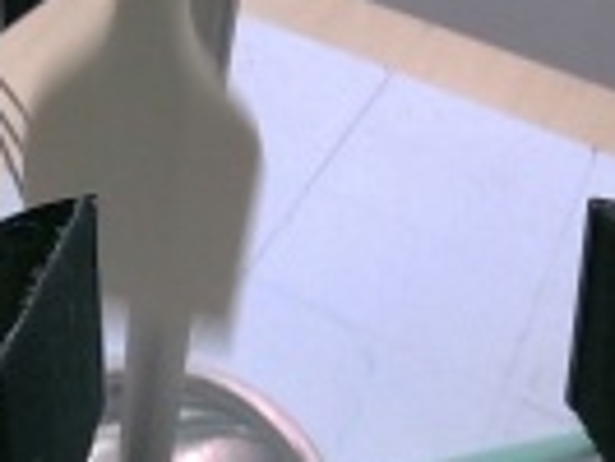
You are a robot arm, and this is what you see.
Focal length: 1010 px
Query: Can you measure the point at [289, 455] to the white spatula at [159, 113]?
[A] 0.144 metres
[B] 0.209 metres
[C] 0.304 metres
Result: [B] 0.209 metres
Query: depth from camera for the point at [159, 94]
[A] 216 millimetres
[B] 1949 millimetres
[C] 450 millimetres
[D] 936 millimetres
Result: [A] 216 millimetres
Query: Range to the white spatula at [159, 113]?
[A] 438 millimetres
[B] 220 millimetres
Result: [B] 220 millimetres
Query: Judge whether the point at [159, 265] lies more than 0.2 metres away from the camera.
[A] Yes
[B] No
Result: [A] Yes
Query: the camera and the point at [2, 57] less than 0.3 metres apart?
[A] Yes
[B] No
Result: [B] No
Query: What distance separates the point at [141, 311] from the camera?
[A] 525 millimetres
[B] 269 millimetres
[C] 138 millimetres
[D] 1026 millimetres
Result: [B] 269 millimetres
